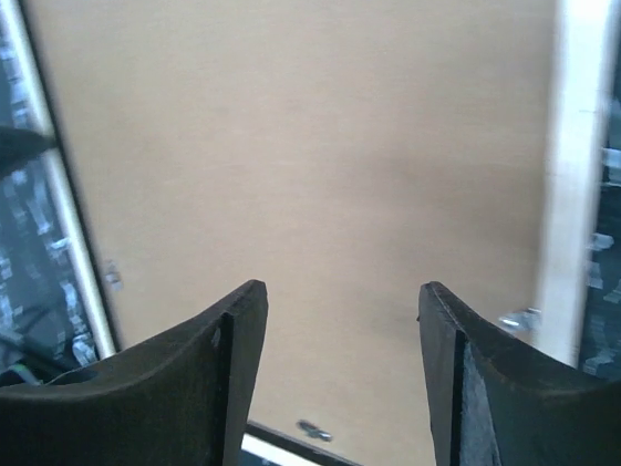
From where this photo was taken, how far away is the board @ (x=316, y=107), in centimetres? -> 22.8
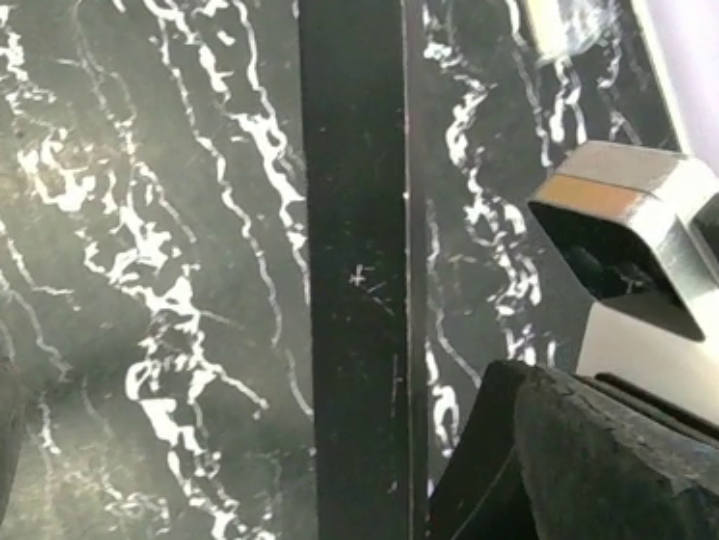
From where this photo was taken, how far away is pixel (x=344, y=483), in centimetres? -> 16.6
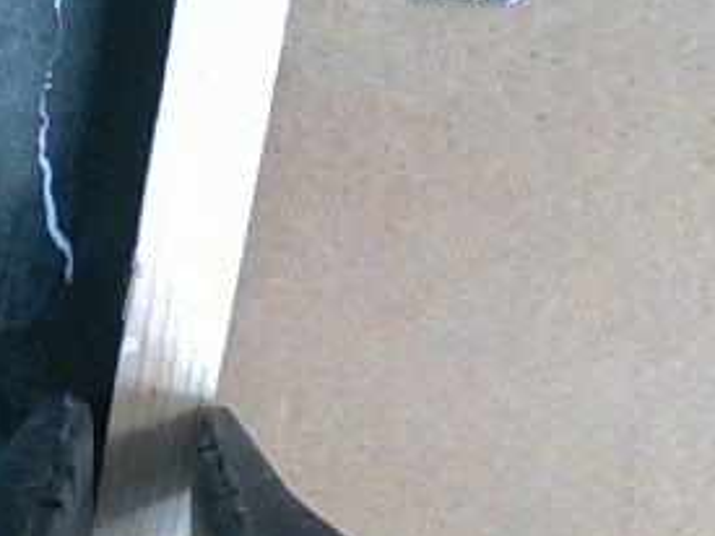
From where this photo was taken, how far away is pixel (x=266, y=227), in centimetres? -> 15.5
